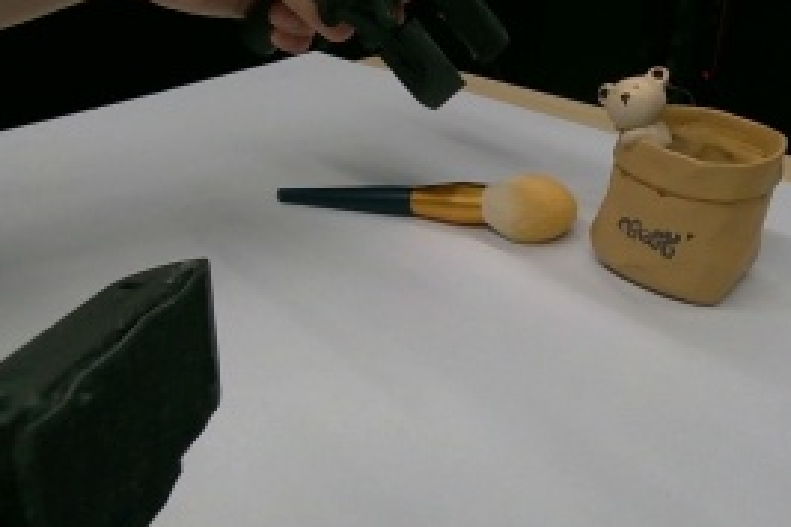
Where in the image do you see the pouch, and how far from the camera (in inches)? 688,221, 12 in
